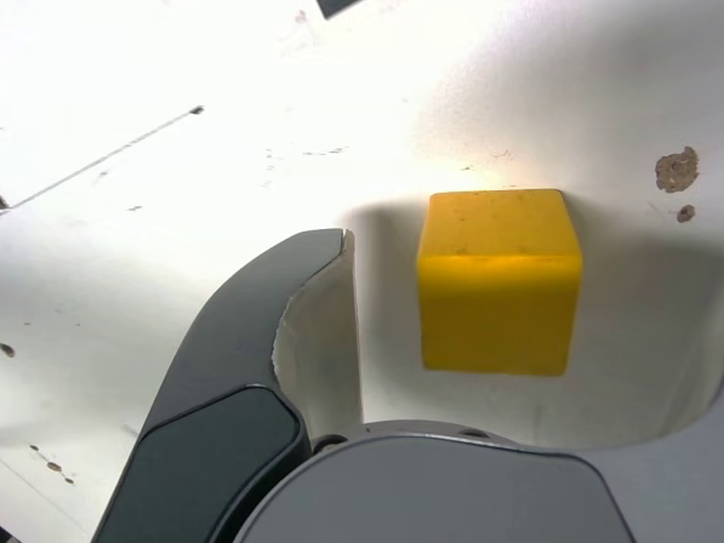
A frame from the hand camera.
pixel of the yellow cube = <497, 285>
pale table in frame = Yes.
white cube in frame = No.
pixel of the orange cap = Not in frame.
